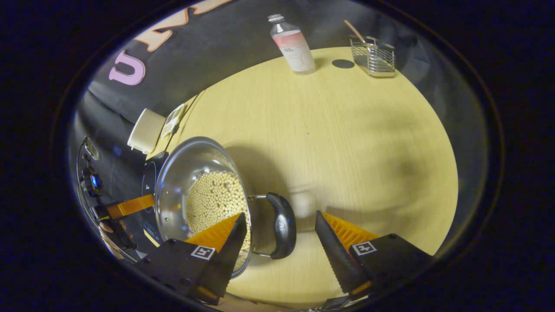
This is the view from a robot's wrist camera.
pixel (347, 179) or pixel (259, 141) nearer camera: Pixel (347, 179).
pixel (275, 141) or pixel (289, 184) nearer camera: Pixel (289, 184).
pixel (275, 141) to pixel (289, 184) straight line: 8.8 centimeters.
true distance pixel (297, 58) to pixel (377, 79): 18.1 centimeters.
depth reading for pixel (377, 79): 19.4 centimeters.
pixel (263, 178) depth from viewpoint: 22.6 centimeters.
